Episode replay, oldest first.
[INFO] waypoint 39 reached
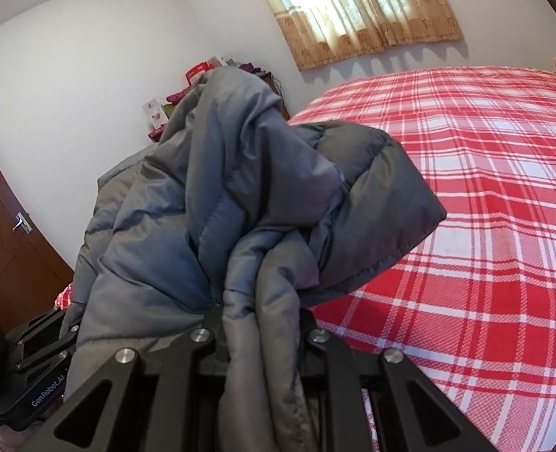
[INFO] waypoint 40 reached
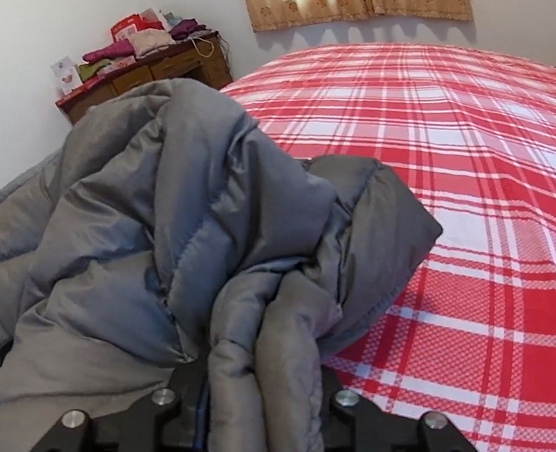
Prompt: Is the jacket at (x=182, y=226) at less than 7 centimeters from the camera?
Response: No

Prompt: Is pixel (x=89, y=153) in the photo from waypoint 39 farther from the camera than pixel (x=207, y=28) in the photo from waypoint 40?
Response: No

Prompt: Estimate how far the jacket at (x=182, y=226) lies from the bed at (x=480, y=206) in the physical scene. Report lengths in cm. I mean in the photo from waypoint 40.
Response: Around 23.8 centimeters

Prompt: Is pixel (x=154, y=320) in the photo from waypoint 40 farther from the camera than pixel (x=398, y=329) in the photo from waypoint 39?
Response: No

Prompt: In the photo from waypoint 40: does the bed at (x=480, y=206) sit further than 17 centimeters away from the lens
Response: Yes

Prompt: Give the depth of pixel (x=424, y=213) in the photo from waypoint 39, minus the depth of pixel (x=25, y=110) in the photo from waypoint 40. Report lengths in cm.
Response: -117.2 centimeters

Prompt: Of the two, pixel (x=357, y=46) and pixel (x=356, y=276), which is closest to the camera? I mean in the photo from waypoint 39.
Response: Pixel (x=356, y=276)

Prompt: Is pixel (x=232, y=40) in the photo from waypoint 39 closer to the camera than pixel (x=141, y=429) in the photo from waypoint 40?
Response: No

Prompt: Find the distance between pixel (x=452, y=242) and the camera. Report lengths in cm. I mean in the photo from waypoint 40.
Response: Around 19.5 centimeters

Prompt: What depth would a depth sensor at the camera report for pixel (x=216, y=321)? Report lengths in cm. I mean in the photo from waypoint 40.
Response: Around 9.5 centimeters

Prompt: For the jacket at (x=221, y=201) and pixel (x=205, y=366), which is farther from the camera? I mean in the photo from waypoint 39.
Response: The jacket at (x=221, y=201)

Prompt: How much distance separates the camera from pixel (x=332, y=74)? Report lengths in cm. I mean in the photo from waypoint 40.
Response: Around 66.8 centimeters

